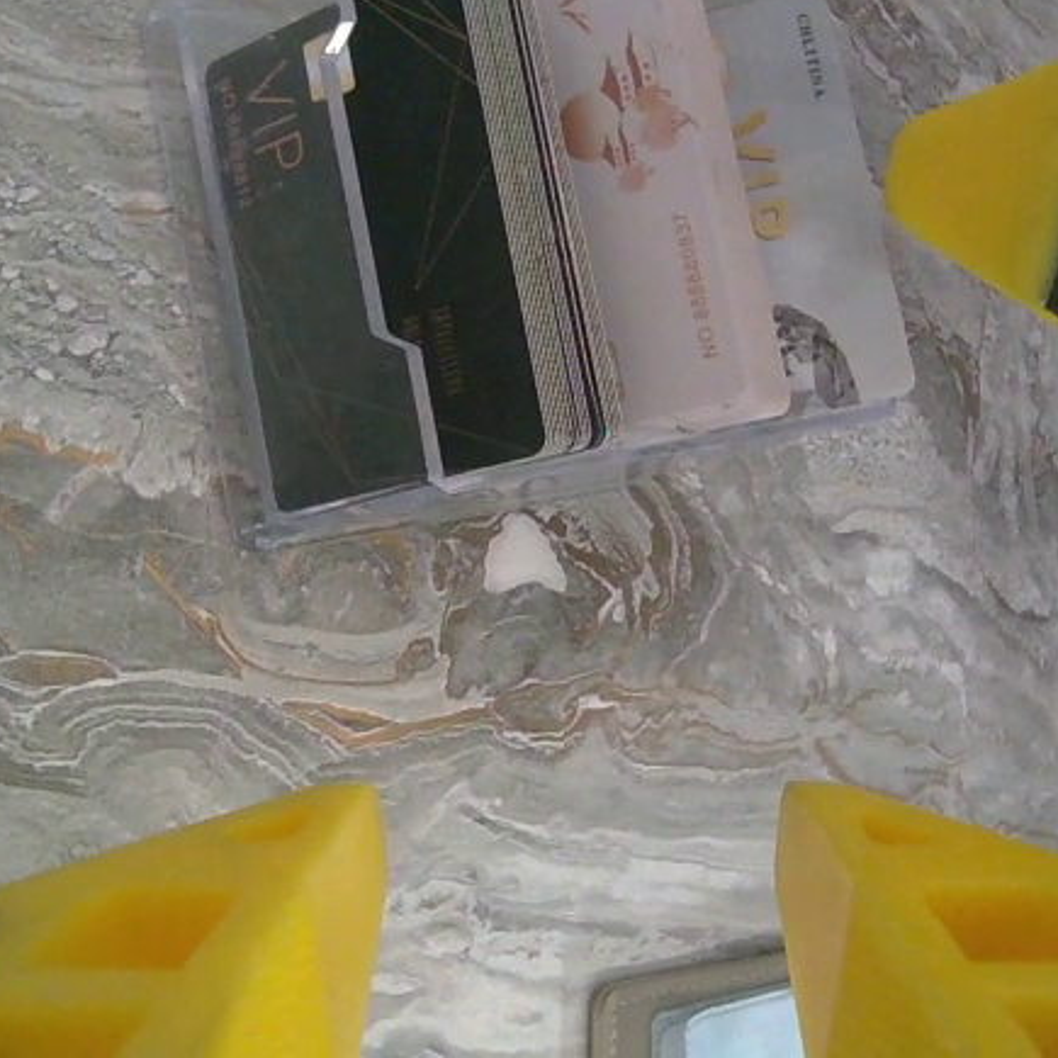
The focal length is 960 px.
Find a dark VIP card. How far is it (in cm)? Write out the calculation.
Location: (336, 395)
Edge pixels: (269, 38), (353, 495)
Size in pixels = sqrt((353 - 269)**2 + (495 - 38)**2) = 465 px
Real size ~ 8.5 cm
Depth = focal length * real size / size in pixels = 960 * 8.5 / 465 = 17.5 cm
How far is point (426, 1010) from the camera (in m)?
0.182
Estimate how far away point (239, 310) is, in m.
0.183
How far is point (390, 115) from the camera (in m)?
0.159
